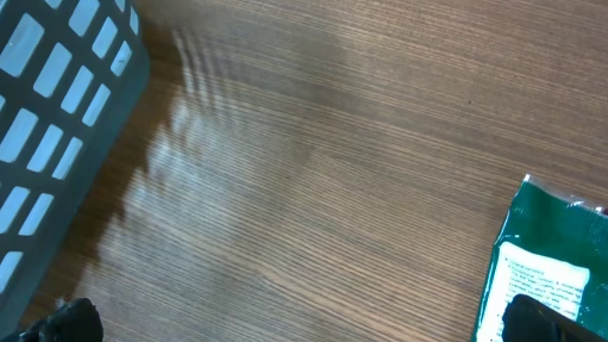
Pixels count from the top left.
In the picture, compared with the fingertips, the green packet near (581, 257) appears higher.
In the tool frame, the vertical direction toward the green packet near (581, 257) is down.
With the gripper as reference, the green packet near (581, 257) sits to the right.
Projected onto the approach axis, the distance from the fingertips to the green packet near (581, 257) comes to 5 inches.
